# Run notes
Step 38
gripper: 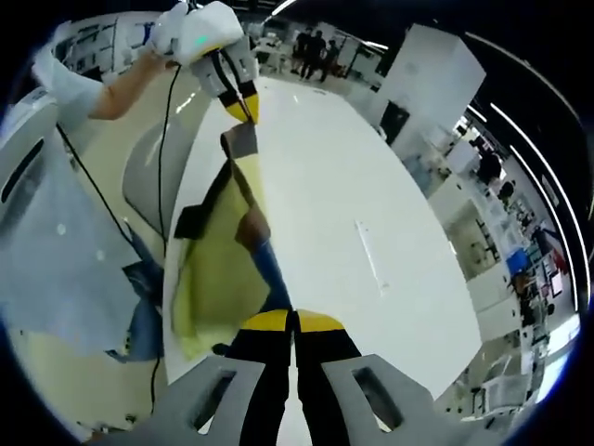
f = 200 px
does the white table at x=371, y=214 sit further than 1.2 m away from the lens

Nope

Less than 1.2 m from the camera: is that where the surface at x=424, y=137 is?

Nope

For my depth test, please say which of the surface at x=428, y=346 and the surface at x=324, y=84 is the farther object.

The surface at x=324, y=84

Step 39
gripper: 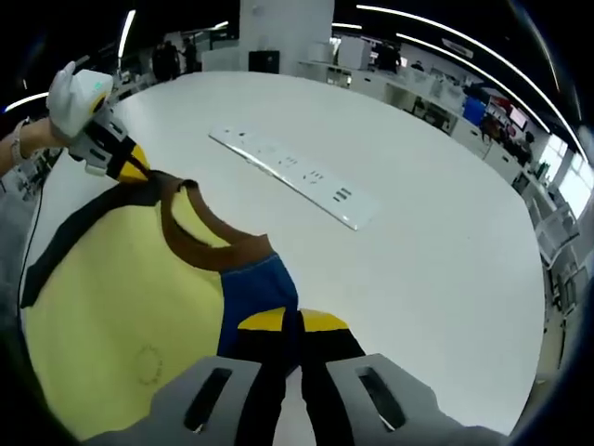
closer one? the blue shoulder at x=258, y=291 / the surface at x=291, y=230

The blue shoulder at x=258, y=291

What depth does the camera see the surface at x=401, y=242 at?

Approx. 0.18 m

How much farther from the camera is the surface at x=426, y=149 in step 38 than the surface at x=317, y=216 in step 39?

2.00 m

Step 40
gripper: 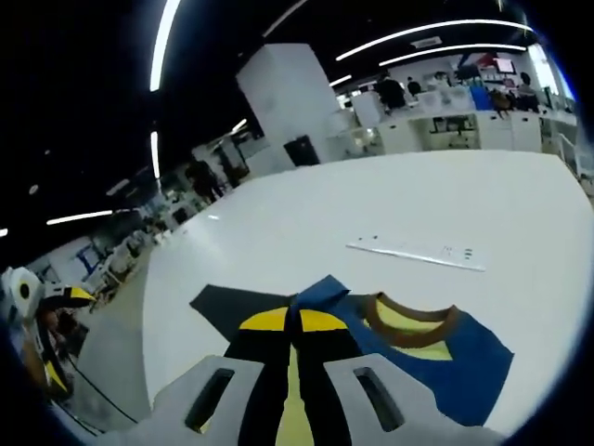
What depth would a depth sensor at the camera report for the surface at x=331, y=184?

Approx. 0.78 m

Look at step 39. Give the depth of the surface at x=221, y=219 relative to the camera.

Approx. 0.18 m

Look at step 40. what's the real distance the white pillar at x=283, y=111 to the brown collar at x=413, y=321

Approx. 3.10 m

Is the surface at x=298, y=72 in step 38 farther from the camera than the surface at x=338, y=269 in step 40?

Yep

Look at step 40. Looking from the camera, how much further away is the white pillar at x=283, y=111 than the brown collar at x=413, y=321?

Approx. 2.48 m

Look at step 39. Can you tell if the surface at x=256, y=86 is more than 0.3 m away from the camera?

Yep

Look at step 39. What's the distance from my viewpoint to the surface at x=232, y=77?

Approx. 0.77 m

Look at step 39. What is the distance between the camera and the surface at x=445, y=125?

Approx. 2.54 m

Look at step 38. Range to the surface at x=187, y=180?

Approx. 0.55 m

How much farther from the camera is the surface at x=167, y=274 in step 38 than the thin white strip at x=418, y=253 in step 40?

0.09 m

